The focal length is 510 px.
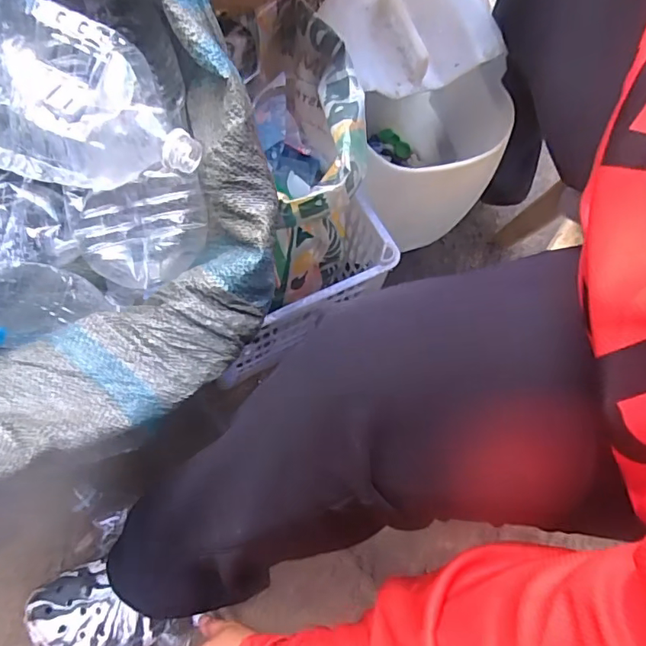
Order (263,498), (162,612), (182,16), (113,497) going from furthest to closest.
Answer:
(113,497) → (162,612) → (182,16) → (263,498)

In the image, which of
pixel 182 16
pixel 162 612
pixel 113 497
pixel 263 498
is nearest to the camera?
pixel 263 498

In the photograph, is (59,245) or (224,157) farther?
(59,245)

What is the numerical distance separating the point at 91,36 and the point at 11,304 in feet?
0.838

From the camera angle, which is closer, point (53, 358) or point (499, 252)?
point (53, 358)

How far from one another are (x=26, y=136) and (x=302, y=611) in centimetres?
57.8

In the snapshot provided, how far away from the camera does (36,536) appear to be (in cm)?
57.8

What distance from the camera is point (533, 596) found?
221 mm

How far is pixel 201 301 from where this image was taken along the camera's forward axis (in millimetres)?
404

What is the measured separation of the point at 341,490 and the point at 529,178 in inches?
29.71

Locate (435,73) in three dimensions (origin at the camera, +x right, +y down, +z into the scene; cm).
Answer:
(14.1, -32.4, 68.2)

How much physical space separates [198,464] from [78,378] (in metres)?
0.114

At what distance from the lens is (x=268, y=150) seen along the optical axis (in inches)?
26.71

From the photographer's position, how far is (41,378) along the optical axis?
0.370 meters

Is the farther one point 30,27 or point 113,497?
point 113,497

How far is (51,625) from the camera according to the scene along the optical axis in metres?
0.487

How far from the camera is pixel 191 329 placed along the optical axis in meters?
0.402

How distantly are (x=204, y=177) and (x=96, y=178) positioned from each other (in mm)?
110

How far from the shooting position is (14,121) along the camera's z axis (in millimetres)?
416

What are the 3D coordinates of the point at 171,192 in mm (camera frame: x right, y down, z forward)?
(-149, -126, 476)

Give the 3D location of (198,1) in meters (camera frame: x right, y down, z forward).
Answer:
(-0.124, -0.314, 0.481)

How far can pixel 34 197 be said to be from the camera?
0.482 m

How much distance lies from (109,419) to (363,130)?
1.327 feet
